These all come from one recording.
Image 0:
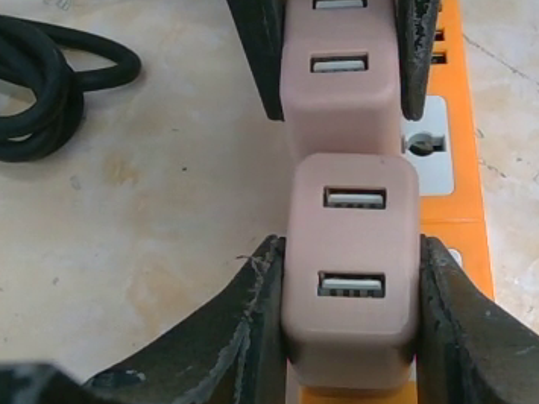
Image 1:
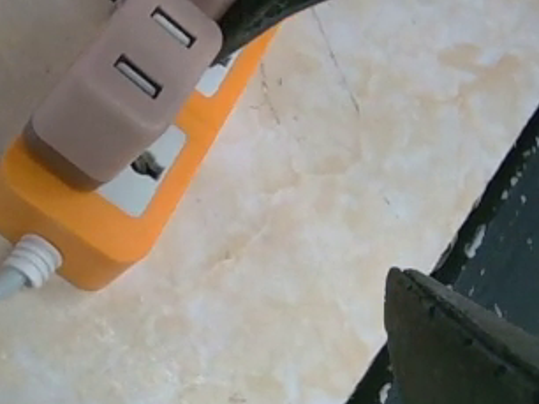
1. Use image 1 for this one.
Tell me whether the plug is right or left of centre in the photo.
left
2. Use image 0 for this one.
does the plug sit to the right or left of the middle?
right
